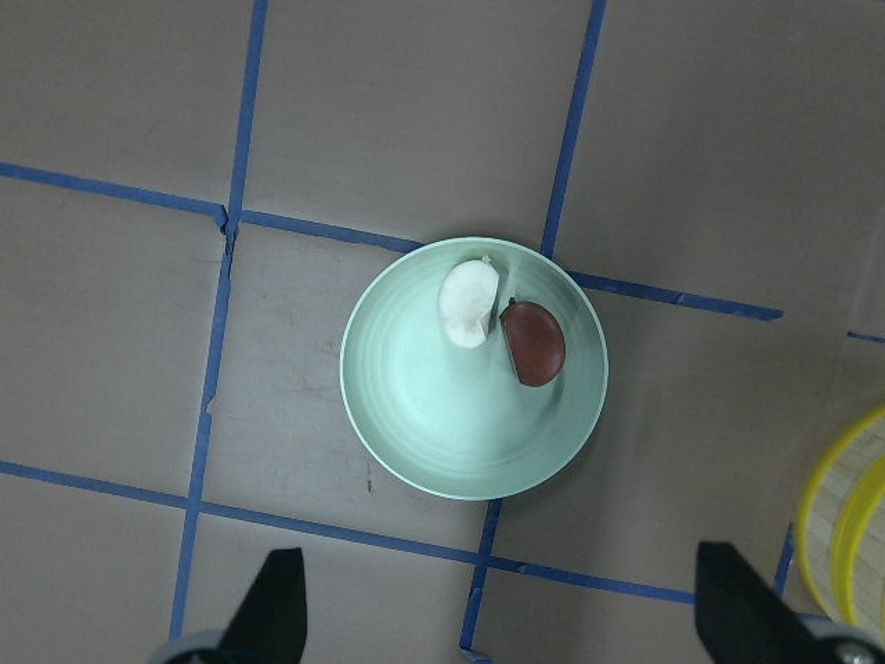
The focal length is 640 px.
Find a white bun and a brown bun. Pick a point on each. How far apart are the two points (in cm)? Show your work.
White bun: pixel (469, 303), depth ≈ 45.8 cm
Brown bun: pixel (535, 345), depth ≈ 45.9 cm
Gap across the image ≈ 5.6 cm
Depth gap = 45.9 - 45.8 = 0.1 cm
Straight-line distance = sqrt(gap across the image^2 + depth gap^2) = sqrt(5.6^2 + 0.1^2) = 5.6 cm
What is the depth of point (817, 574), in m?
0.490
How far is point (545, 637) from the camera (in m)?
0.537
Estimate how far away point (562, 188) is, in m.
0.484
